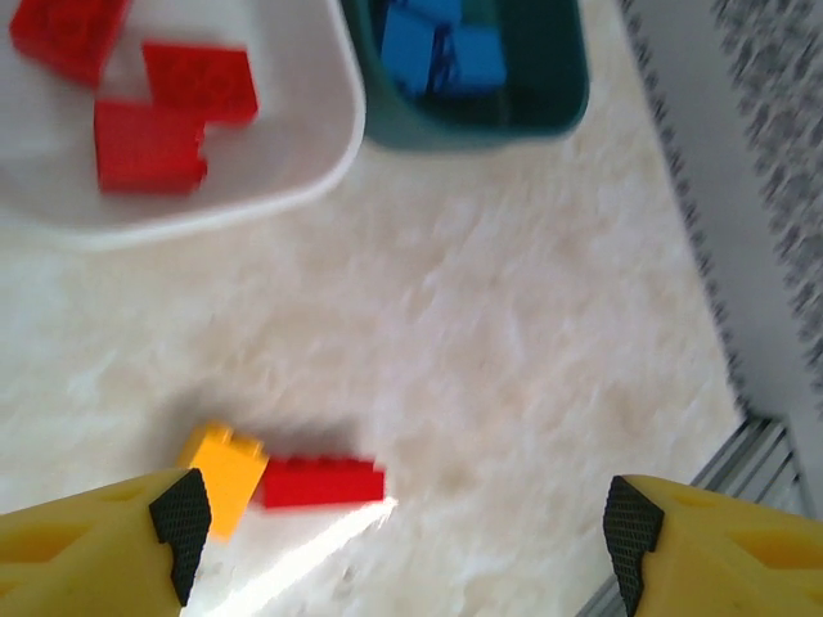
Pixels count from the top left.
In the image, to move the orange lego @ (229, 459) to the red lego @ (203, 80), is the direction down or up?
Answer: Up
which way do i move the gripper sideways to get away from the red lego @ (203, 80)?
Answer: Right
Which way, right or left, should the orange lego @ (229, 459) be shifted to be centred horizontally in the image?
Answer: Right
